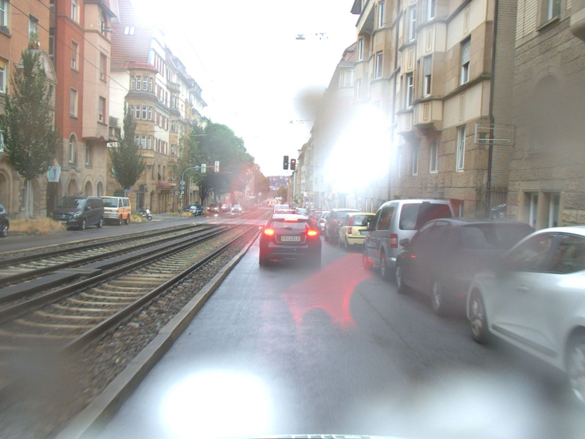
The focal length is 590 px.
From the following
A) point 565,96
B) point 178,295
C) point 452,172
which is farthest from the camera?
point 452,172

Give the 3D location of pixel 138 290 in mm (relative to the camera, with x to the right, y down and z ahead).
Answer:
(-3030, 1334, 11623)

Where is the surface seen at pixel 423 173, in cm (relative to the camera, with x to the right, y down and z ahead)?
(651, -219, 2932)

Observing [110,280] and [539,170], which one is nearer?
[110,280]

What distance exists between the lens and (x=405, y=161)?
33.9 meters

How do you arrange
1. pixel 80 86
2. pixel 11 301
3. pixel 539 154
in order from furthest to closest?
pixel 80 86 > pixel 539 154 > pixel 11 301

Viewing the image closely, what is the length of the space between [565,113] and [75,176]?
39137 millimetres

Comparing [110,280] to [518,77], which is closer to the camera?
[110,280]

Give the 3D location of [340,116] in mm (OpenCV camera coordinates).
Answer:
(5796, -11789, 70616)

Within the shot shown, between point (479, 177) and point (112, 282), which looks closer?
point (112, 282)

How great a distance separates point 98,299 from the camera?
33.9ft

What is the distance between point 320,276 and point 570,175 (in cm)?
660

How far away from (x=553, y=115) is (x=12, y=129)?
78.3 ft

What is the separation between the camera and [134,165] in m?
47.1

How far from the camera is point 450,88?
2523 centimetres

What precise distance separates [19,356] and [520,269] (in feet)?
18.3

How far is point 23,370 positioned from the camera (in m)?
5.95

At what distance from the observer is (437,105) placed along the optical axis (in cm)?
2599

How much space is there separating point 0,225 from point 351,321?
20262mm

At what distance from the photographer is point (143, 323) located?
8.13 meters

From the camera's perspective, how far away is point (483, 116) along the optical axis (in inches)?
829

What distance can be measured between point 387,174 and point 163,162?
47095 mm

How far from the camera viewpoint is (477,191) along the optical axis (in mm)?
21151
